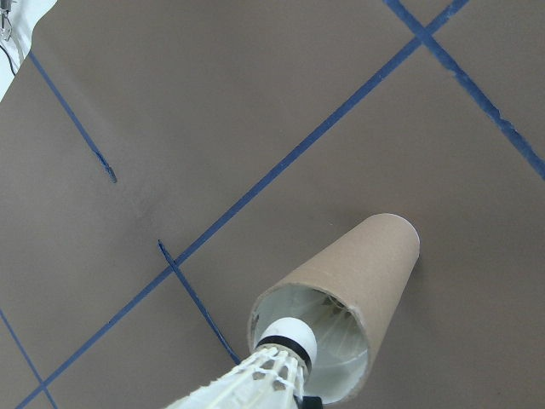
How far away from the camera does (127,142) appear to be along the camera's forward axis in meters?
0.54

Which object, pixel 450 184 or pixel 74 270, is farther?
pixel 74 270

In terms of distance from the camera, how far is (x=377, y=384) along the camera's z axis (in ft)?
1.42

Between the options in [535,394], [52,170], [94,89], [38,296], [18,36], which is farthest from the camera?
[18,36]

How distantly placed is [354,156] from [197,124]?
195mm

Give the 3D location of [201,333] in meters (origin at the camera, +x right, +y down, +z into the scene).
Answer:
(-0.093, 0.162, 0.530)

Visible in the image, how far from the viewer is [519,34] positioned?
331 mm

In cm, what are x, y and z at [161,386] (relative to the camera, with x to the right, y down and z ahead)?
(-16.0, 25.3, 57.8)

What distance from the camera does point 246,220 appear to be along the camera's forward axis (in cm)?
47.4

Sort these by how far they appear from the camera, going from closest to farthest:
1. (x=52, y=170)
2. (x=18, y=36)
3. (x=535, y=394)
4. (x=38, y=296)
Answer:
(x=535, y=394) < (x=52, y=170) < (x=38, y=296) < (x=18, y=36)

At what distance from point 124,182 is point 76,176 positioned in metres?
0.10

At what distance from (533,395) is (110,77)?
23.46 inches

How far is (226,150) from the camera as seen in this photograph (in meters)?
0.47

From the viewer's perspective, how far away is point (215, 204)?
1.608ft

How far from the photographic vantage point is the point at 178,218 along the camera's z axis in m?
0.52

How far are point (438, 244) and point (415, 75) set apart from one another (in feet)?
0.53

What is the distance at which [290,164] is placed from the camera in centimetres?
43.9

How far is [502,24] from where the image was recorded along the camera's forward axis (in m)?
0.34

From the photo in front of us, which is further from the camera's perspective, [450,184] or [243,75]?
[243,75]

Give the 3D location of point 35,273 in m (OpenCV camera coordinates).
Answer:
(-0.395, 0.103, 0.668)

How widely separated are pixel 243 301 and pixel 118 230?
21.4cm

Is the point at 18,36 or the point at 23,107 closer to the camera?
the point at 23,107

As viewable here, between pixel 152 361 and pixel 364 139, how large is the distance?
43.0 cm
